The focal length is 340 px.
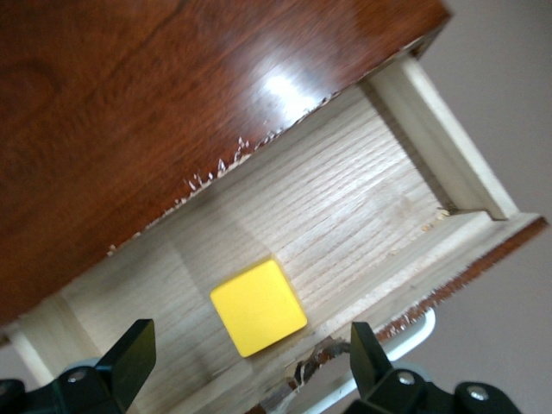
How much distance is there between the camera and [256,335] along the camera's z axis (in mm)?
218

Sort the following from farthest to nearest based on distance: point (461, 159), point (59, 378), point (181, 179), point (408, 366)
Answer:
1. point (408, 366)
2. point (461, 159)
3. point (181, 179)
4. point (59, 378)

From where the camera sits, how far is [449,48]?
402 millimetres

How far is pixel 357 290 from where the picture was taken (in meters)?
0.25

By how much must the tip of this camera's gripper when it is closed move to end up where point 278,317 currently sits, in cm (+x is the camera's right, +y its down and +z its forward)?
(1.1, 1.2, 5.4)

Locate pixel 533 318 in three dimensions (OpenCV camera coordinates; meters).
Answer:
(0.293, 0.127, 0.380)

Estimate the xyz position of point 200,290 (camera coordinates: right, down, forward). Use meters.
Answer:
(-0.063, 0.066, 0.269)

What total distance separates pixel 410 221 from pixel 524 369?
0.870ft

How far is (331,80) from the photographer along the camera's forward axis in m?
0.19

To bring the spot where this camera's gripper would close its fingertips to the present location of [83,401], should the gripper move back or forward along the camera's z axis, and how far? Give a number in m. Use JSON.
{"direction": "back", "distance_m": 0.069}

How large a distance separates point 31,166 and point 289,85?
15.2 centimetres

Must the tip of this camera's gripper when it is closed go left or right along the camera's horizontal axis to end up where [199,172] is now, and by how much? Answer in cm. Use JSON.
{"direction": "left", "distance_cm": 3.2}

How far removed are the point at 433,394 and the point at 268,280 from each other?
0.13m

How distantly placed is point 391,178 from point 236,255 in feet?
0.46

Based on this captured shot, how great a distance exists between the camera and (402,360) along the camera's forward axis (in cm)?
38.0

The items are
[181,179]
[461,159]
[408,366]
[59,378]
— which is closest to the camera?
[59,378]

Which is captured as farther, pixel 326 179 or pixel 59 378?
pixel 326 179

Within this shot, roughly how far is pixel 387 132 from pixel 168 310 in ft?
0.75

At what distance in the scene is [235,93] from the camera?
18.7 centimetres

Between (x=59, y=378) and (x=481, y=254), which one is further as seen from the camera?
(x=481, y=254)

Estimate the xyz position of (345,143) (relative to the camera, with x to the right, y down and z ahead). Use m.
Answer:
(0.055, -0.053, 0.272)

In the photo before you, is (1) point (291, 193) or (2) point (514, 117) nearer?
(1) point (291, 193)

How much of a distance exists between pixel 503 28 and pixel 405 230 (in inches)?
12.60

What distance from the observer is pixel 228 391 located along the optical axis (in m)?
0.23

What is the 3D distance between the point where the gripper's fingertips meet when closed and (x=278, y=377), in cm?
6.9

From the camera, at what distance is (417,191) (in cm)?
27.2

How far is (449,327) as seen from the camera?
381 millimetres
